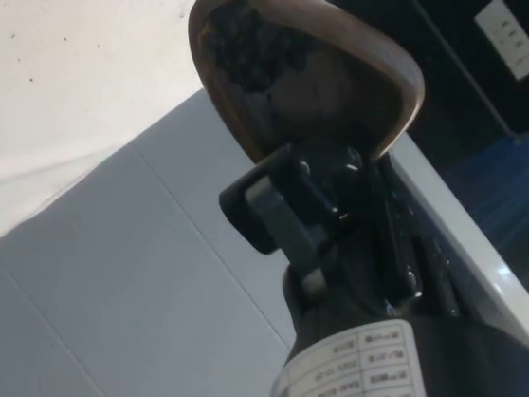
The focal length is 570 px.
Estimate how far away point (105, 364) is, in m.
1.288
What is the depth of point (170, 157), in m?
1.287
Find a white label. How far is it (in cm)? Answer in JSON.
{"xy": [497, 21], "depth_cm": 213.1}
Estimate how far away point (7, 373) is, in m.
1.255
